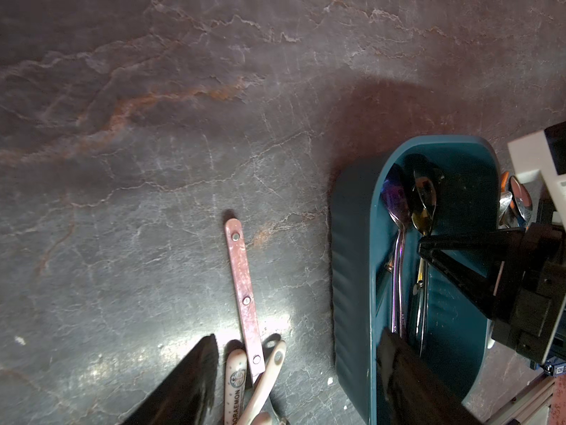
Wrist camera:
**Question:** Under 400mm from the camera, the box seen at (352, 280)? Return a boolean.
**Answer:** true

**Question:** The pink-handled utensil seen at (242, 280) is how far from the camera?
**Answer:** 176mm

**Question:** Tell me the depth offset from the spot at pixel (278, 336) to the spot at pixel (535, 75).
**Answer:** 131mm

